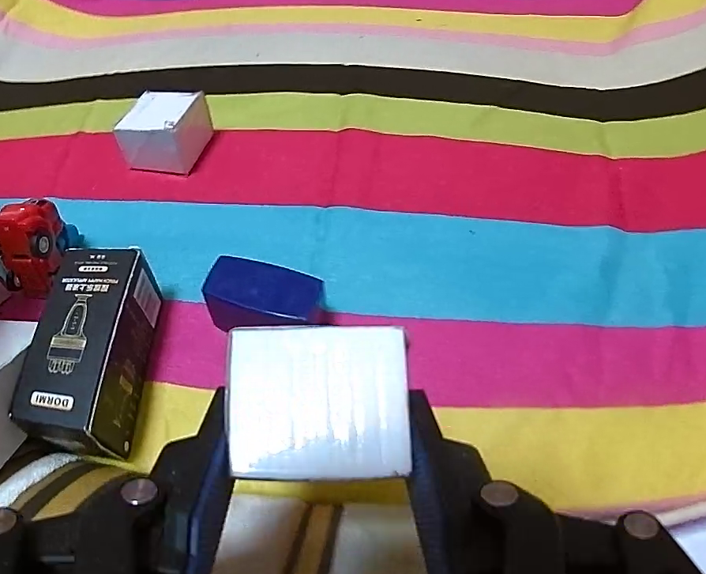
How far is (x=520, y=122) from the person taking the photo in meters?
0.304

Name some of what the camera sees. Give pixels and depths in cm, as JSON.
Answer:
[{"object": "white box", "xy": [319, 402], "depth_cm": 9.7}]

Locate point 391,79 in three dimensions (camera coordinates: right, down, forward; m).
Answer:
(0.029, -0.150, 0.331)

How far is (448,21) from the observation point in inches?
15.50

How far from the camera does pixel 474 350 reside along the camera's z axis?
0.209 m

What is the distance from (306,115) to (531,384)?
0.710 ft

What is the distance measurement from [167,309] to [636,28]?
0.459m

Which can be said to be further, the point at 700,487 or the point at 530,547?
the point at 700,487

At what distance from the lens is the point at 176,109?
25.4cm

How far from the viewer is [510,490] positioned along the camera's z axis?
7.8 centimetres

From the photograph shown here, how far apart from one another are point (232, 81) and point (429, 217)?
0.630 feet

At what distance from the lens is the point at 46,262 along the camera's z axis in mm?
201

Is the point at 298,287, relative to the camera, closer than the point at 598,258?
Yes

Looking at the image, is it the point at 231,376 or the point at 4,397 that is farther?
the point at 4,397

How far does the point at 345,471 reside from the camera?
92 mm

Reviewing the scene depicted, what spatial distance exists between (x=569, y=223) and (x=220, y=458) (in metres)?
0.230

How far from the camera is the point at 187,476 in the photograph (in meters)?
0.080

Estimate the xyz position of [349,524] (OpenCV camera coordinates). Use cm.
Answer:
(0.0, 7.8, 14.6)
